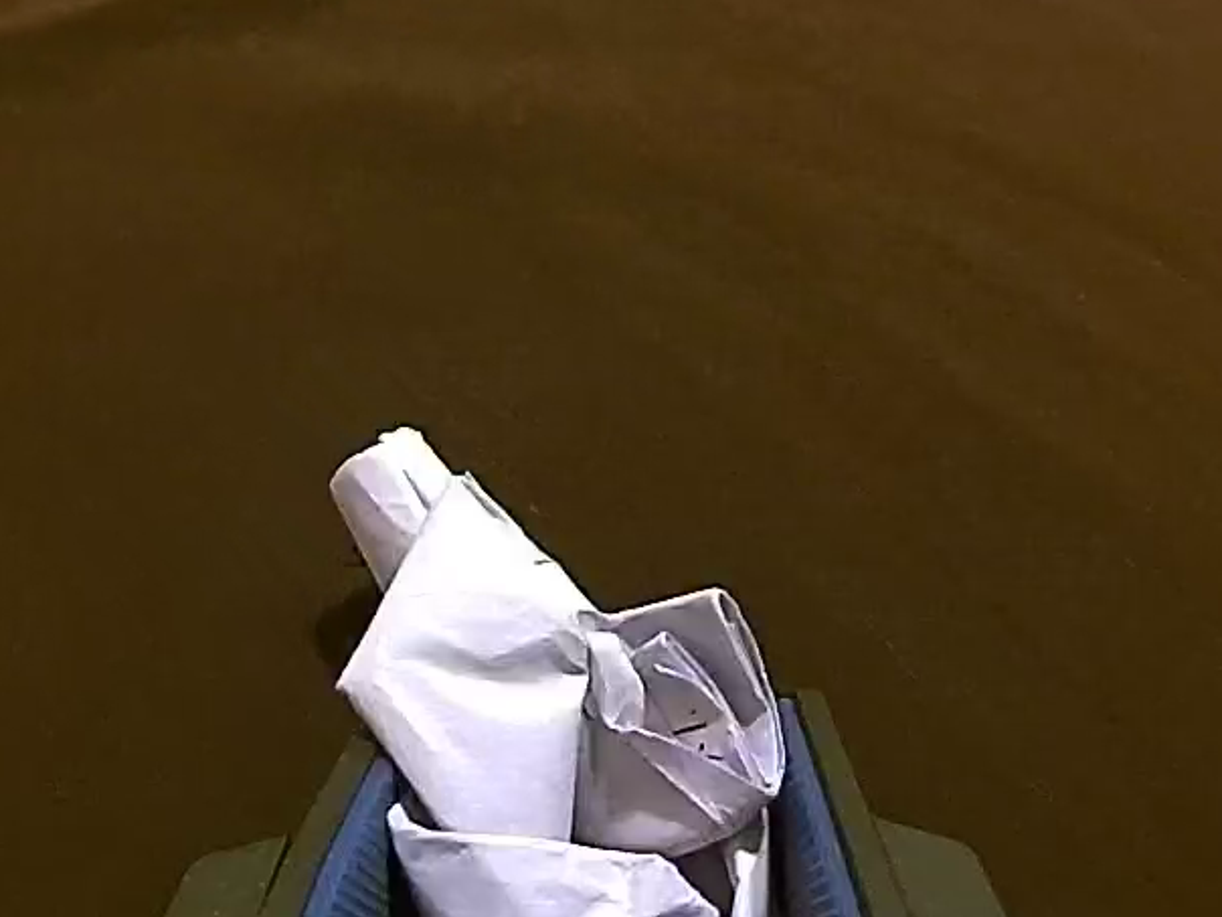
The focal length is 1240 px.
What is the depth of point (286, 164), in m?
0.201
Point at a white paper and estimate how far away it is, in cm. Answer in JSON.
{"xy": [587, 762], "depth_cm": 11.0}
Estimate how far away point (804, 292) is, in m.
0.190
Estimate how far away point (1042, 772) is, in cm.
13.8
